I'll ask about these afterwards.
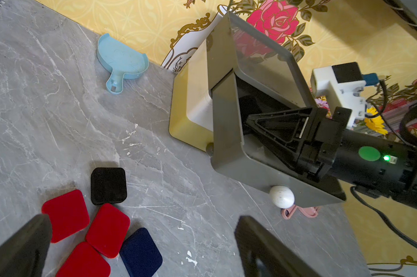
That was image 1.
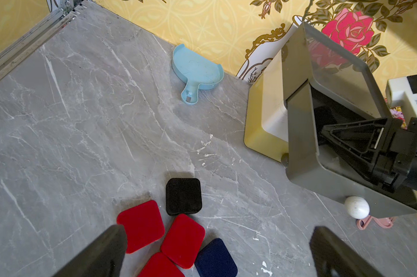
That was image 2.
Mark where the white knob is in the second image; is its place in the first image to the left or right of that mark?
left

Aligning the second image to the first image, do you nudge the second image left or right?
left

